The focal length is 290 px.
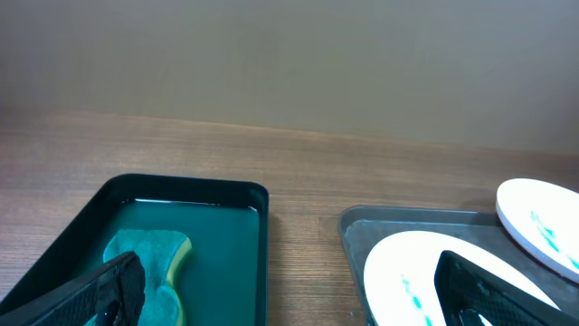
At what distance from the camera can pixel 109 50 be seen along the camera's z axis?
518mm

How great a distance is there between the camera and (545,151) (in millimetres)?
686

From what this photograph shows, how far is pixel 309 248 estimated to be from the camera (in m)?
0.34

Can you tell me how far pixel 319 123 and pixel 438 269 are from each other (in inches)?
21.03

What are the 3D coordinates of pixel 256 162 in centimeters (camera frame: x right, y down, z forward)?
(-5.6, -0.2, 49.1)

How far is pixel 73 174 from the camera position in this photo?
0.40 meters

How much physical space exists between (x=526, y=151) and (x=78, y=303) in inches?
33.89

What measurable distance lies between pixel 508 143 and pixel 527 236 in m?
0.40

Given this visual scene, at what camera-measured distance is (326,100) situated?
0.59 meters

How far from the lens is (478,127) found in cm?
64.1

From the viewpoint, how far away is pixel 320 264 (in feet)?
1.04

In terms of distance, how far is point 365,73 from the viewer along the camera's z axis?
56.6 cm

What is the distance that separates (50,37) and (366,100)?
22.98 inches

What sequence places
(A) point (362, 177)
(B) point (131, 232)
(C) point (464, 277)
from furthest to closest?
(A) point (362, 177), (B) point (131, 232), (C) point (464, 277)

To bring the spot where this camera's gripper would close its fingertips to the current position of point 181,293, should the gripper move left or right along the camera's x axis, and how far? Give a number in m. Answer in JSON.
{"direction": "left", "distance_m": 0.098}

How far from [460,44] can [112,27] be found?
2.055 feet

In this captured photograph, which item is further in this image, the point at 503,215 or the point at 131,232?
the point at 503,215

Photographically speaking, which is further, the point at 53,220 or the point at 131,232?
the point at 53,220

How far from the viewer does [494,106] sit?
0.62 meters

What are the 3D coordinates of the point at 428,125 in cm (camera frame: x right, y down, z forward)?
(29.9, -8.3, 63.3)

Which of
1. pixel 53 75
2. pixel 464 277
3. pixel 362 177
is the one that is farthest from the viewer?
pixel 53 75

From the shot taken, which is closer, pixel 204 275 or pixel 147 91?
pixel 204 275

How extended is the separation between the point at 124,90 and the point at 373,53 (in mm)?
477

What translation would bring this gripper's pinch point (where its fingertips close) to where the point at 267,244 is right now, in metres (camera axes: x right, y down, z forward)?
(-0.021, 0.045, 0.192)

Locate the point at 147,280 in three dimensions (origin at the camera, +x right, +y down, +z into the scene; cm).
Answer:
(-11.8, 9.6, 24.1)

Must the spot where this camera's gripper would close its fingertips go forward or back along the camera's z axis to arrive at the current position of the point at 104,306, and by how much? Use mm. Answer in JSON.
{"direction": "back", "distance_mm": 18}

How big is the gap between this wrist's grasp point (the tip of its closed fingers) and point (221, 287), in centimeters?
20.9
